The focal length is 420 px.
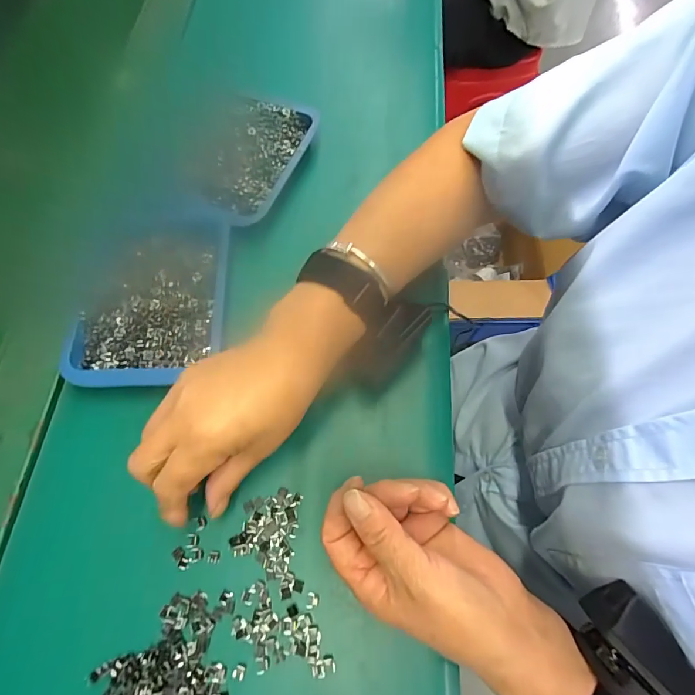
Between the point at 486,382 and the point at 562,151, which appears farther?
the point at 486,382

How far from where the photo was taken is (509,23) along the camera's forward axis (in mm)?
868

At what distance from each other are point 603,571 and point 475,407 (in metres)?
0.222

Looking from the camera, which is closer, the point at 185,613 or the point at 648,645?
the point at 648,645

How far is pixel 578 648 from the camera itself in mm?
224

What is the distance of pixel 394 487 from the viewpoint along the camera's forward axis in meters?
0.246

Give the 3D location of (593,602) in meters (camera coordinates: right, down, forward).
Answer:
(0.136, 0.141, 0.226)

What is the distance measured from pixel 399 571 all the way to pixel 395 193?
23.6 centimetres

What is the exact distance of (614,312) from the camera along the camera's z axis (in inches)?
9.35

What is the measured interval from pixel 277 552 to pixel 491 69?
1120 mm

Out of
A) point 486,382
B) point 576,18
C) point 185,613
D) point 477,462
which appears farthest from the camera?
point 576,18

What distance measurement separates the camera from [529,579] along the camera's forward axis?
35.6 centimetres

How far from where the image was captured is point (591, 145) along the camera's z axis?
0.230m

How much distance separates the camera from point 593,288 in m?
0.248

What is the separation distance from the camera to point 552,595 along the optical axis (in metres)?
0.347

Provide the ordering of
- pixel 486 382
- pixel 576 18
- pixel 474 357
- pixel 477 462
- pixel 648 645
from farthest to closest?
pixel 576 18 → pixel 474 357 → pixel 486 382 → pixel 477 462 → pixel 648 645

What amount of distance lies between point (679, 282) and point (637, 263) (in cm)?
2.4

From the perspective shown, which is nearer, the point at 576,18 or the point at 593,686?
the point at 593,686

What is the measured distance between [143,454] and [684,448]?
0.276 metres

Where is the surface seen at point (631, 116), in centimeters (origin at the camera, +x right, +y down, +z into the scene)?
(14.4, -11.7, 21.1)

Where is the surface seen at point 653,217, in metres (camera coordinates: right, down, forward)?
(0.155, -0.066, 0.209)

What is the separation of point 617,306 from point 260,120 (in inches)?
13.61

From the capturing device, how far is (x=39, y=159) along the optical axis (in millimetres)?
806
